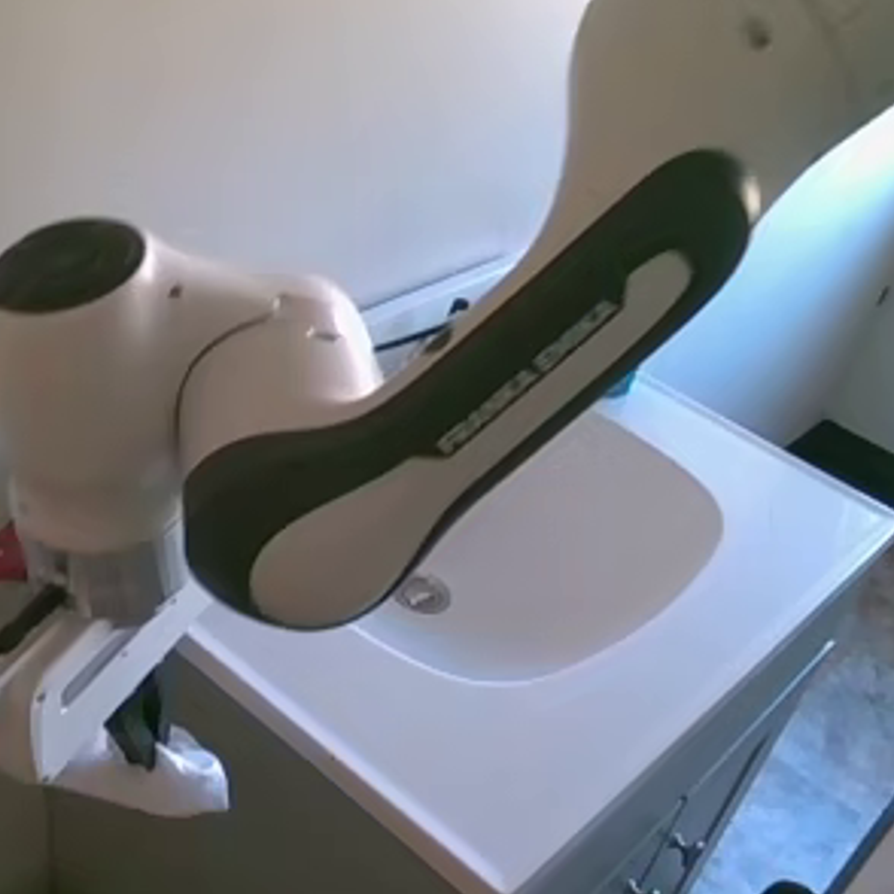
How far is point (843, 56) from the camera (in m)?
0.433
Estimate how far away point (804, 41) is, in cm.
43.0
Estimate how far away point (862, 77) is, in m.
0.440
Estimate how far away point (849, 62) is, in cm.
43.5
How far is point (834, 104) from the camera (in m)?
0.447
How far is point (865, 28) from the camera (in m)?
0.428
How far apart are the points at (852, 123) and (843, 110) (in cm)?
1.1
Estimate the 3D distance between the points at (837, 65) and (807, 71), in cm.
1.1
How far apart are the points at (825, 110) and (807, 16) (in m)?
0.036
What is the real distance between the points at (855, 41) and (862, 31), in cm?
0.3
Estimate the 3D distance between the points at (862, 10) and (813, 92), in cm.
2.9
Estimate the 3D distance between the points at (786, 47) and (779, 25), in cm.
0.8
